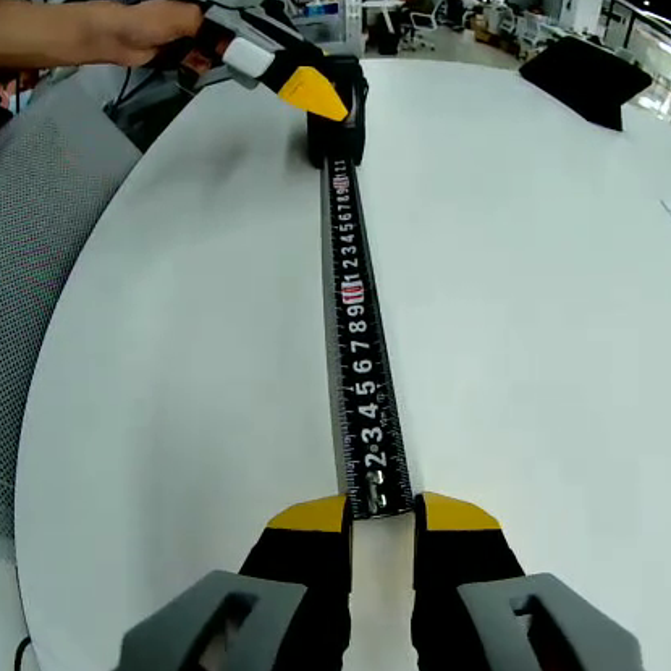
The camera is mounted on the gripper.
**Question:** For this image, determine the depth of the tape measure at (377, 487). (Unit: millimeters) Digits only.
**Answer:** 114

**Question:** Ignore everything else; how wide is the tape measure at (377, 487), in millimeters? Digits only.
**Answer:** 25

